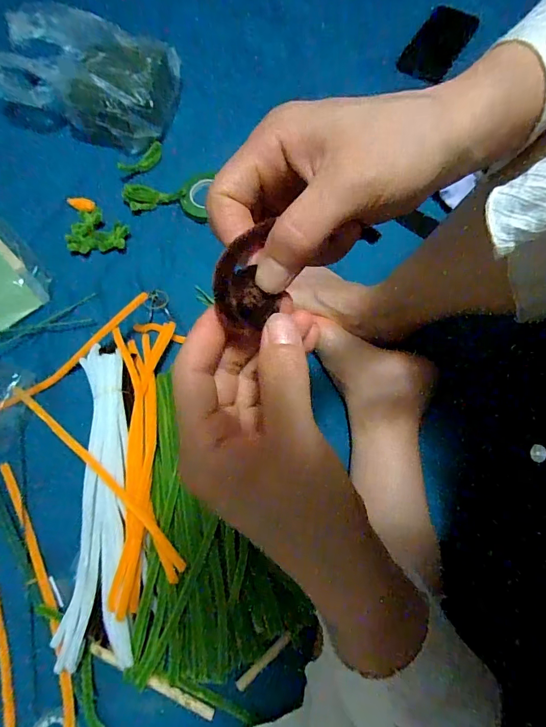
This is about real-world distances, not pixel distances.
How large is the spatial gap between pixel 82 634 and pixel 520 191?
45.5 cm

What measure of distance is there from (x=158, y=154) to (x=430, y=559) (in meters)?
0.61

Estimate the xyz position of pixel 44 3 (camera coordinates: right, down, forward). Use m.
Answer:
(-0.299, -0.471, 0.527)

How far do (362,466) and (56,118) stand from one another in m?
0.62

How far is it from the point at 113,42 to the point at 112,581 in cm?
69.0

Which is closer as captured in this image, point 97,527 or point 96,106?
point 97,527

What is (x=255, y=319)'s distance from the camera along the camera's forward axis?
17.6cm

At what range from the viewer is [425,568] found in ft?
1.22

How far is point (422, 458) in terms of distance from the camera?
0.44 meters

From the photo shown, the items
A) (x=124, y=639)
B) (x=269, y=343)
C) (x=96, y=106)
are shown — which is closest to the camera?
(x=269, y=343)

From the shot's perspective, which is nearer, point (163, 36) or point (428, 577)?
point (428, 577)

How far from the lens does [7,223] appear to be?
535mm

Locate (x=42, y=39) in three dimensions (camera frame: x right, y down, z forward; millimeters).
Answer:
(-321, -452, 561)

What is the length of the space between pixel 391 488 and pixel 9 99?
2.305 ft

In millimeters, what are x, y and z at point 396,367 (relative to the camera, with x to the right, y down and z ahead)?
(144, 4, 469)

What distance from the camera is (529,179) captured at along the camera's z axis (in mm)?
182

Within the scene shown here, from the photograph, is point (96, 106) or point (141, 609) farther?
point (96, 106)

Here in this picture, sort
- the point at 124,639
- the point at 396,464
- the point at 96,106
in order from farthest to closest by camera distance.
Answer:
the point at 96,106, the point at 396,464, the point at 124,639

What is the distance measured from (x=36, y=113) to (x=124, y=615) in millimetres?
637

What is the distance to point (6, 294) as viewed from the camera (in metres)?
0.51

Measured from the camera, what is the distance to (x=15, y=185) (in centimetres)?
54.4

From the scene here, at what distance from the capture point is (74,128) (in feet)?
1.88

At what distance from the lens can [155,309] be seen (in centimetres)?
50.7
